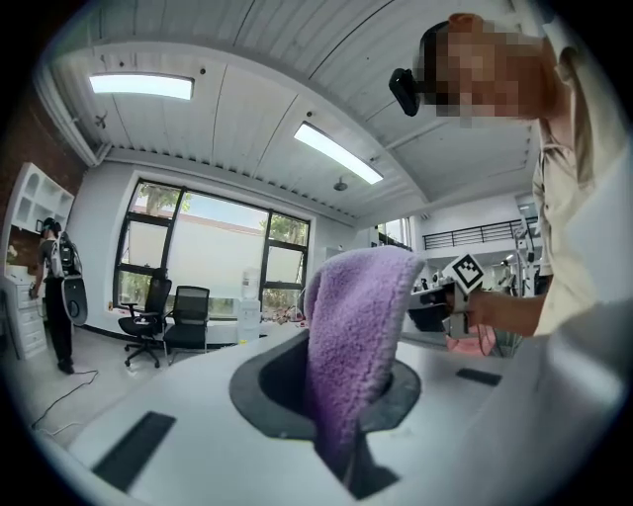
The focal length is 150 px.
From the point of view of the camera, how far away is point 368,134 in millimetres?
1266

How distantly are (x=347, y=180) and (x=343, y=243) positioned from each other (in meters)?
1.622

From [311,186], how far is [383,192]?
1.374 metres

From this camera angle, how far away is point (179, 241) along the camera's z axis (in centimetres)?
201.6

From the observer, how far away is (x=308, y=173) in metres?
2.286

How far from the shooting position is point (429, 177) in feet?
6.322

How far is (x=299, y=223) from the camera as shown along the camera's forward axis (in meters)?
3.398

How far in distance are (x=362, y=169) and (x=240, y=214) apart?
233.2 centimetres

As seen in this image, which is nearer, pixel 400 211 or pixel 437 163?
pixel 437 163

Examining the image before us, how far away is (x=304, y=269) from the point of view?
3299mm

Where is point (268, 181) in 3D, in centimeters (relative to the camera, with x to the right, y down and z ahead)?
(-90.4, -136.2, 253.5)

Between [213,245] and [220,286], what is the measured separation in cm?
74.0

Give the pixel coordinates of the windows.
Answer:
(214,246)

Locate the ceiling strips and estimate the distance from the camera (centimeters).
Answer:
(336,152), 139.4 centimeters

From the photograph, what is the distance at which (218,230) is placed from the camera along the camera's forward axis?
95.85 inches

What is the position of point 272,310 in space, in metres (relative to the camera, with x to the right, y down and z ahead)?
(-0.869, 1.099, 2.733)

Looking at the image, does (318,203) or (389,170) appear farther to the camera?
(318,203)

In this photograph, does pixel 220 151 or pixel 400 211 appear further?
pixel 400 211

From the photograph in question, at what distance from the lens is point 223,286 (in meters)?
2.396
